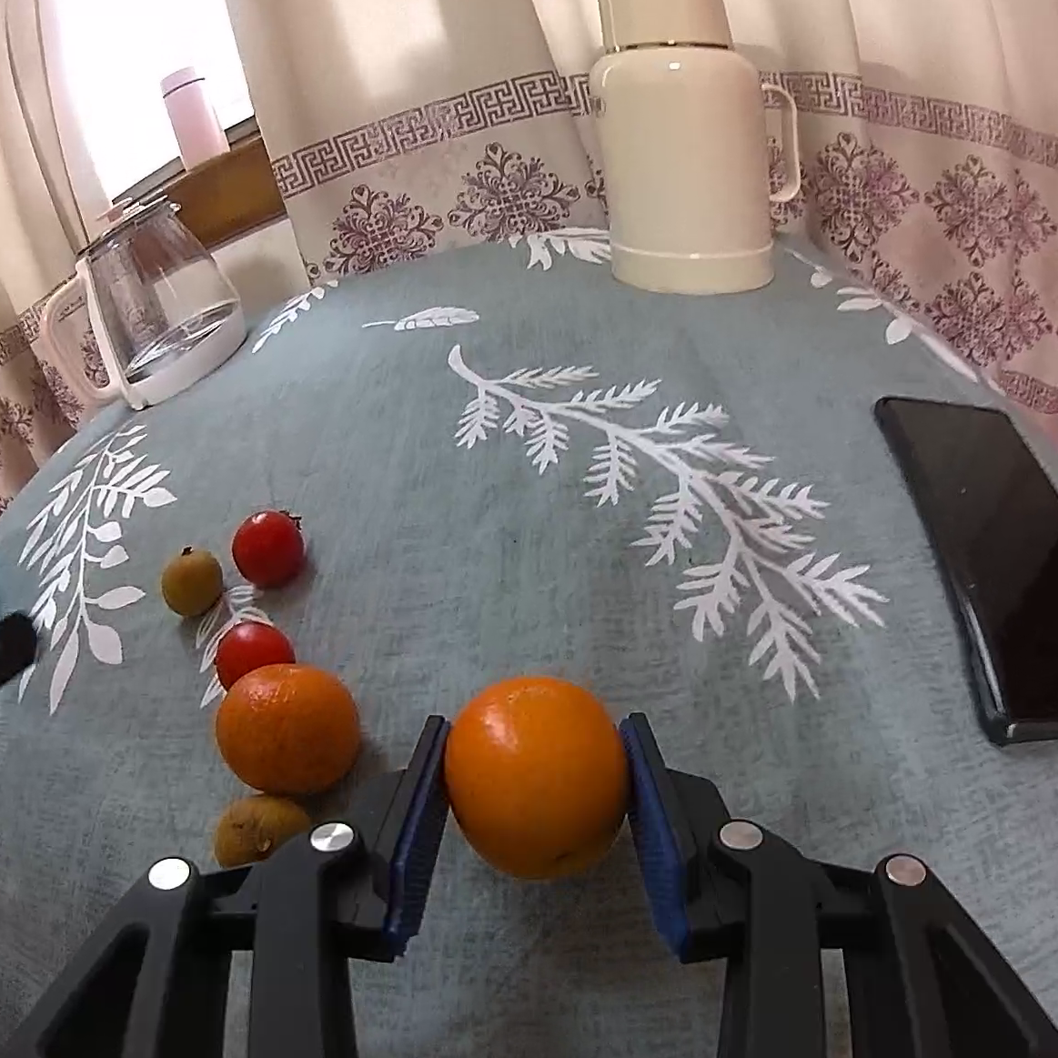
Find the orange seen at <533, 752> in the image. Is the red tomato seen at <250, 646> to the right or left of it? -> left
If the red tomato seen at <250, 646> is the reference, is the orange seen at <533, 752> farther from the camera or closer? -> closer
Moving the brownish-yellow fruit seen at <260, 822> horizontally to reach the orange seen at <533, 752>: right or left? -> right
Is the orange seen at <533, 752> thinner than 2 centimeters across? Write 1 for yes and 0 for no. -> 0
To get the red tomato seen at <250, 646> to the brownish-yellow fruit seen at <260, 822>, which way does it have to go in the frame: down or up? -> down
